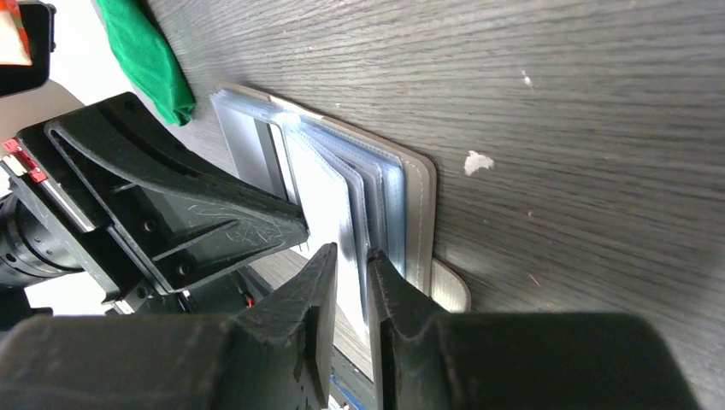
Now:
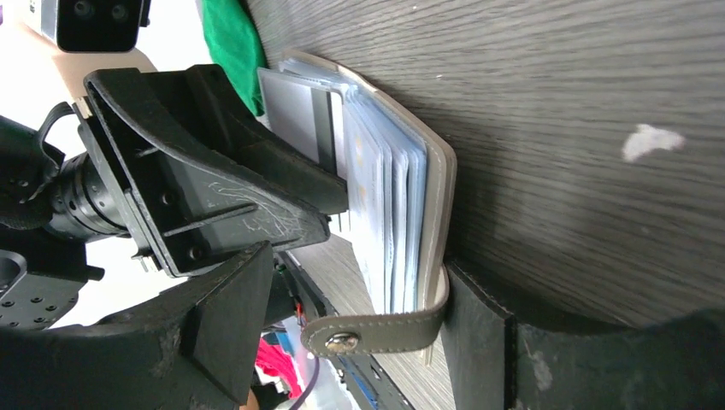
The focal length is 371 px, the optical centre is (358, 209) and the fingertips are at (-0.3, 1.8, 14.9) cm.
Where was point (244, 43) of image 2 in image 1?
[156, 56]
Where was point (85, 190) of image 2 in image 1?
[24, 240]
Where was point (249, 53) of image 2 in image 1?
[163, 65]
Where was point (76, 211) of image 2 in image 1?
[15, 261]
